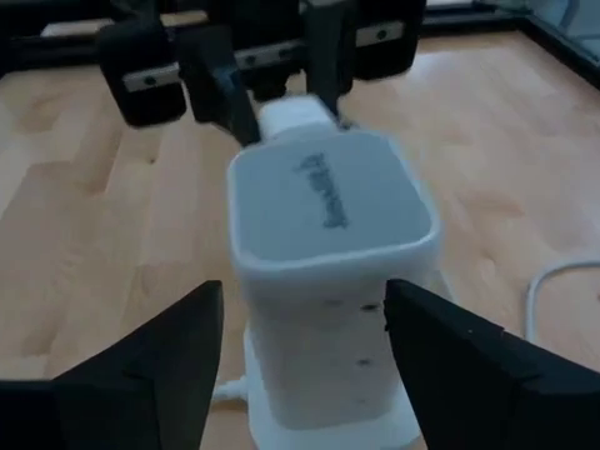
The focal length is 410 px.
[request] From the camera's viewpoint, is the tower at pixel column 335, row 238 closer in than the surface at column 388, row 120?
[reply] Yes.
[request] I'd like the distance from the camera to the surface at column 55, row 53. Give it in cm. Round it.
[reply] 55 centimeters.
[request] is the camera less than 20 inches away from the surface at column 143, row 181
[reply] Yes.
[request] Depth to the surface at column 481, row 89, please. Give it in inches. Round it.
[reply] 19 inches.
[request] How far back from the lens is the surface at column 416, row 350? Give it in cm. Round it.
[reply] 9 centimeters.
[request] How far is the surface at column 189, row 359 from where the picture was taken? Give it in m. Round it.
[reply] 0.07 meters.
